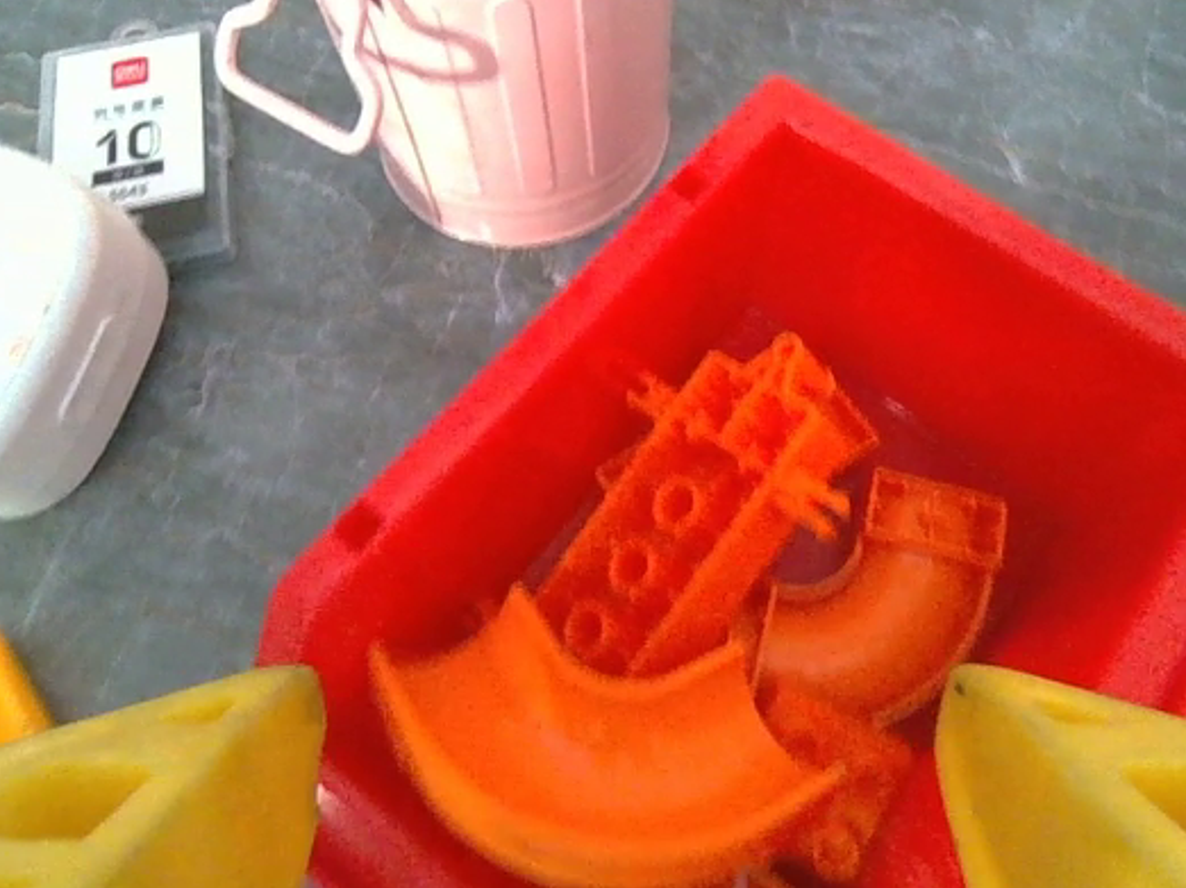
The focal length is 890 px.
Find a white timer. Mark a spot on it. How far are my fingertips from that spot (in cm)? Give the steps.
Where the fingertips would meet: pixel (635, 710), depth ≈ 9.3 cm
White timer: pixel (35, 287), depth ≈ 21.3 cm
Forward = object depth - fingertip depth = 21.3 - 9.3 = 12.0 cm
Right of the fingertips ≈ -14.5 cm
Down from the fingertips ≈ -5.7 cm
Distance = sqrt(forward^2 + right^2 + down^2) = sqrt(12.0^2 + (-14.5)^2 + (-5.7)^2) = 19.7 cm
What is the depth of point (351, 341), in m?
0.251
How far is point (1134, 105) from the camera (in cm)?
28.4
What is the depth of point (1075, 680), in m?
0.145
